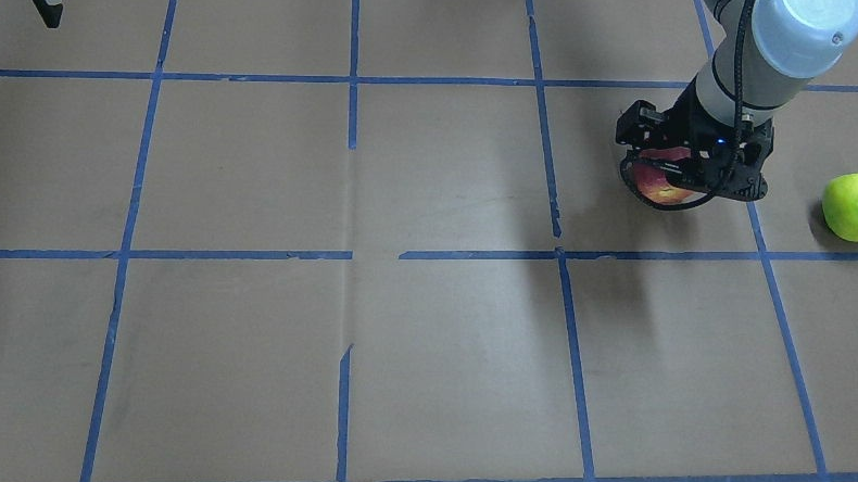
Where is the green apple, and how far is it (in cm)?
(856, 206), 84.1 cm
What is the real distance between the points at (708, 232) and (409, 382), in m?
0.39
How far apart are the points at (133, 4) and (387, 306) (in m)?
0.54
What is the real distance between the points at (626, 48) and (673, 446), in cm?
50.4
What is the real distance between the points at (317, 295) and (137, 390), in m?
0.20
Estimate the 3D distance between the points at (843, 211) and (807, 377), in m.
0.19
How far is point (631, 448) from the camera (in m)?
0.77
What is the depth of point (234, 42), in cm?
99.2
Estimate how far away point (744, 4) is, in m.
0.60
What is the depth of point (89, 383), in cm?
76.9
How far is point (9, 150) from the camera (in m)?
0.90
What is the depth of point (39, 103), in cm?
93.4
